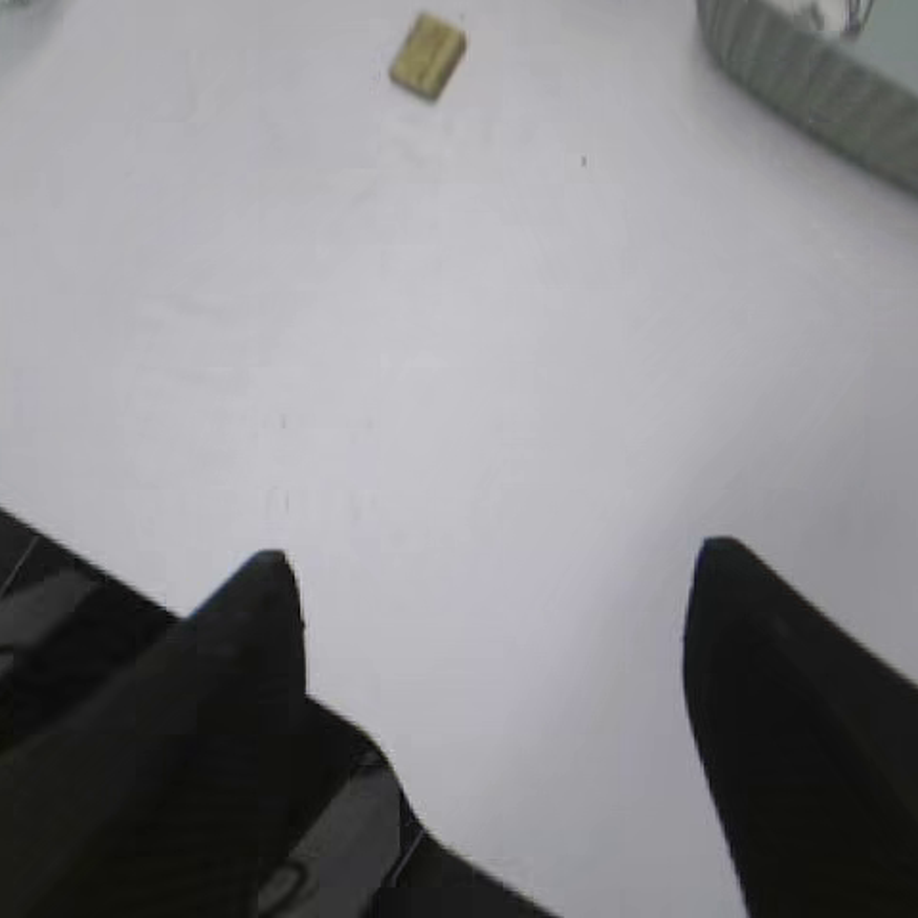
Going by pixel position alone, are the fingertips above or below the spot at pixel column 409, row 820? above
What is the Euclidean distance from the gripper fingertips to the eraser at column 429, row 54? 33.2 cm
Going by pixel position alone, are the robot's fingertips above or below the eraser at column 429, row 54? below
